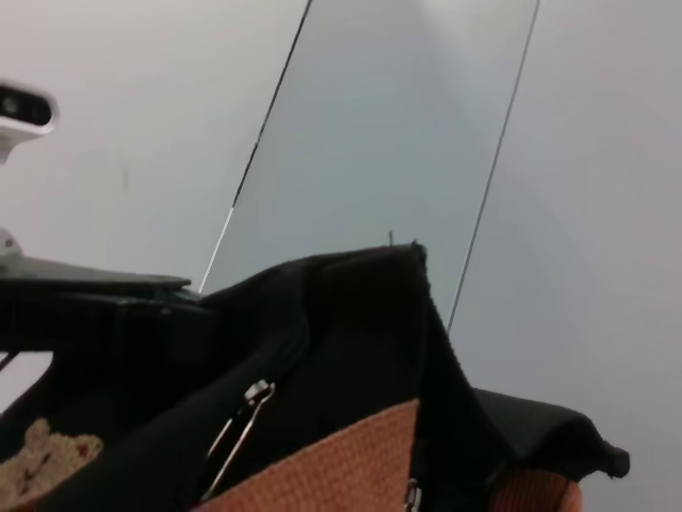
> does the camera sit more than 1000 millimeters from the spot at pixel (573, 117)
No.
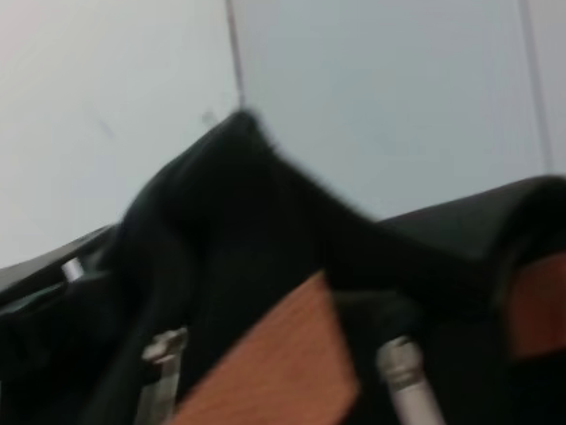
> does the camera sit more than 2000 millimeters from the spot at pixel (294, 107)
No.
